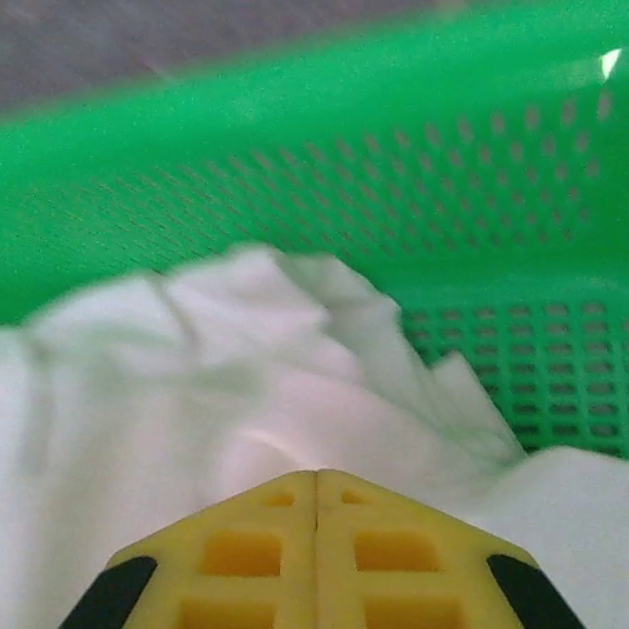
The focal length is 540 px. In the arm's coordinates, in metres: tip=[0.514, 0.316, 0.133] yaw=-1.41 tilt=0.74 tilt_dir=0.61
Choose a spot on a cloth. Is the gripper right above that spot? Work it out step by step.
Cloth: pixel (51, 428)
Spot straight below the gripper: (402, 461)
Offset right in the picture ~ -0.118 m
Offset up in the picture ~ 0.008 m
Picture right, in the arm's axes = (cos(yaw), sin(yaw)) = (cos(-1.41), sin(-1.41)) = (0.160, -0.987)
Picture up, in the arm's axes = (-sin(yaw), cos(yaw)) = (0.987, 0.160)
Move = offset right * picture right + offset up * picture up = -0.118 * (0.160, -0.987) + 0.008 * (0.987, 0.160) = (-0.011, 0.118) m
Target = tip + move = (0.514, 0.316) + (-0.011, 0.118) = (0.503, 0.434) m
Length of the move = sqrt((-0.011)**2 + 0.118**2) = 0.119 m
Lined up (within 0.02 m)? 0.119 >= 0.02, so no
